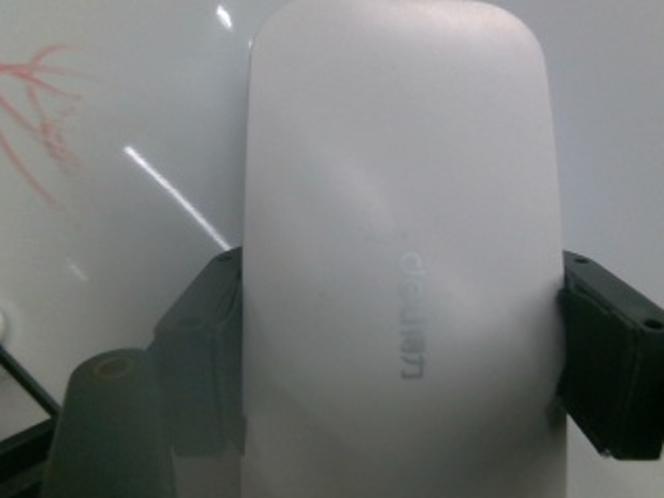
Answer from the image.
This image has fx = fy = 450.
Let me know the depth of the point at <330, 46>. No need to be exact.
9 cm

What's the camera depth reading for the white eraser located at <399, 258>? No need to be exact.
8 cm

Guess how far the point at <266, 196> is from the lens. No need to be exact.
8 cm

